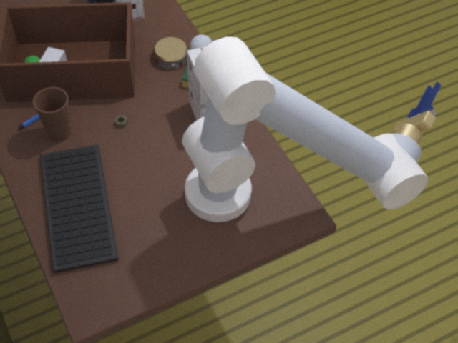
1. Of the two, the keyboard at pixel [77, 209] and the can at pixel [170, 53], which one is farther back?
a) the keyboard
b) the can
b
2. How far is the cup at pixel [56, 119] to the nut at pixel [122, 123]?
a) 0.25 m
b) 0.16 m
b
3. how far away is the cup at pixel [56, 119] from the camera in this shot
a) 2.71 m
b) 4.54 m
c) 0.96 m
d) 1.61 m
d
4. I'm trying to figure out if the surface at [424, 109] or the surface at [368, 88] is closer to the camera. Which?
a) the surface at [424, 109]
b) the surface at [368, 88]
a
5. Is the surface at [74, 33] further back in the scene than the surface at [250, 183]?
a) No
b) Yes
b
